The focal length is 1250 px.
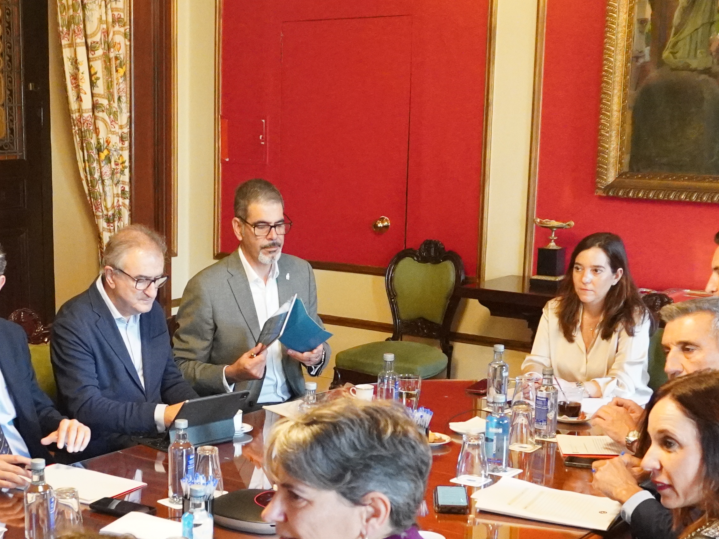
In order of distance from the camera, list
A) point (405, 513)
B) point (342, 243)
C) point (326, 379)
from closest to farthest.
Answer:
point (405, 513)
point (326, 379)
point (342, 243)

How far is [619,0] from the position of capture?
6226 millimetres

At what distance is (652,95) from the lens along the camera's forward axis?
243 inches

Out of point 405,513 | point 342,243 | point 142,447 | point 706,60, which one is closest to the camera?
point 405,513

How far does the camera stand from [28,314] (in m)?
4.54

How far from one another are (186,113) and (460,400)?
376 centimetres

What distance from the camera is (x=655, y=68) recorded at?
243 inches

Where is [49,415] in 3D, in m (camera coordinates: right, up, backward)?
(-0.98, -0.46, -3.85)

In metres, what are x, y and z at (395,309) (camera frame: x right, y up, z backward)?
(0.18, -0.22, -6.73)

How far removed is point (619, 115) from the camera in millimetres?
6260

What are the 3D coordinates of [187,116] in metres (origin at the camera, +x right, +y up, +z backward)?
(-1.04, 0.91, -7.61)

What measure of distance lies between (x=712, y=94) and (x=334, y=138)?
201cm

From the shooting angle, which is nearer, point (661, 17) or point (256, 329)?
point (256, 329)

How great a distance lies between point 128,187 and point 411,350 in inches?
74.3

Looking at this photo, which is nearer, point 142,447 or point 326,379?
point 142,447

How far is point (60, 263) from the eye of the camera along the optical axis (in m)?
7.10

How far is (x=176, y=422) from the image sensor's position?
3.07 m

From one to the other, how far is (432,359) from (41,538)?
4.00 meters

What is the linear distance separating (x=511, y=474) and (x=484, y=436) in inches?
5.7

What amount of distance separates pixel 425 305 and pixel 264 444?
12.8 ft

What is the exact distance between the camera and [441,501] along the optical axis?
123 inches

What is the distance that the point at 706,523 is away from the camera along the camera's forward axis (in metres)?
2.32

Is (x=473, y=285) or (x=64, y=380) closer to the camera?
(x=64, y=380)
